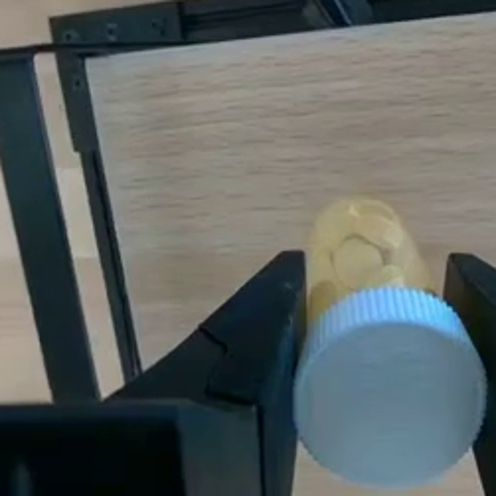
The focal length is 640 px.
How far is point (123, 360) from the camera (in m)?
0.151
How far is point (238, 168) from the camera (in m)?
0.140
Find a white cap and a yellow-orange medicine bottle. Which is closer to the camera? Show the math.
White cap: at (388, 394), depth ~ 7.9 cm
Yellow-orange medicine bottle: at (366, 244), depth ~ 11.5 cm
Depths: 7.9 < 11.5
Closer: white cap
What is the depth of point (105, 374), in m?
0.147
